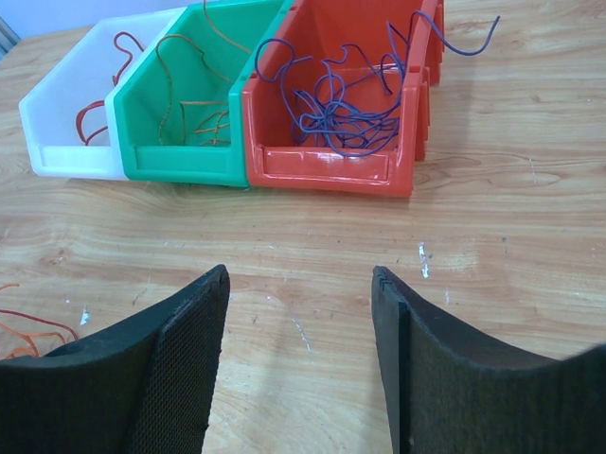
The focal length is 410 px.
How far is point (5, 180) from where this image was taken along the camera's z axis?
467 millimetres

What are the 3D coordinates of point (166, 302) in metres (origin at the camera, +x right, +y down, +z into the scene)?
(-0.036, 0.020, 0.108)

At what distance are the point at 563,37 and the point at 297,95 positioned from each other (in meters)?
0.237

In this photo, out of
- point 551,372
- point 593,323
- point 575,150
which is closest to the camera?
point 551,372

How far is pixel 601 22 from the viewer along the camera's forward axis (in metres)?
0.334

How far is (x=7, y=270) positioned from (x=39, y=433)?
397 millimetres

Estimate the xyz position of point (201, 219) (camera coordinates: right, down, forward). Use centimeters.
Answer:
(-8.3, -0.6, 33.8)

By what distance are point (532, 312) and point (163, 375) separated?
8.13 inches

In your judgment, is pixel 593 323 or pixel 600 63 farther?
pixel 600 63

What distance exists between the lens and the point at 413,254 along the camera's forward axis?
0.860 feet

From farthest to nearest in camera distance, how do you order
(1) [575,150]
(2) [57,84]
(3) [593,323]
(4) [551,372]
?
(2) [57,84]
(1) [575,150]
(3) [593,323]
(4) [551,372]

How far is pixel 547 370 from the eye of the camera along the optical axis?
4.2cm

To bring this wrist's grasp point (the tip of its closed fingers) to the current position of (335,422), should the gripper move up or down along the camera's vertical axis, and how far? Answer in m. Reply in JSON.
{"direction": "down", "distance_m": 0.086}

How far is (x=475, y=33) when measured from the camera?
373 millimetres

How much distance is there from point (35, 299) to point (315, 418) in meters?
0.261

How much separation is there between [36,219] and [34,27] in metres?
0.504

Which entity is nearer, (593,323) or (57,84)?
(593,323)

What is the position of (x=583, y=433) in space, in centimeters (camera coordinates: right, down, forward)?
(2.6, 1.9, 3.7)

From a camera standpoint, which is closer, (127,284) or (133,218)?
(127,284)

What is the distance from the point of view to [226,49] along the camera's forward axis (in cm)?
40.3

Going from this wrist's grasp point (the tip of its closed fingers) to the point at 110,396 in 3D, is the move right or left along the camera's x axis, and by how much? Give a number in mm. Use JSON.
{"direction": "left", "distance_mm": 29}

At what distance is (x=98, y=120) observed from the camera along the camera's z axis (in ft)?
1.435

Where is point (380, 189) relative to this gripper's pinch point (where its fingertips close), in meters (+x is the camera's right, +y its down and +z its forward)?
(0.051, -0.043, 0.115)

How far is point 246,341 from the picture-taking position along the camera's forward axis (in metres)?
0.262

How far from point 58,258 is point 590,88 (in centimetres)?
45.7

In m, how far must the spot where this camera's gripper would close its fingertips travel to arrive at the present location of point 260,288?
0.138

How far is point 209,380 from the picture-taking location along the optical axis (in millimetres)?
121
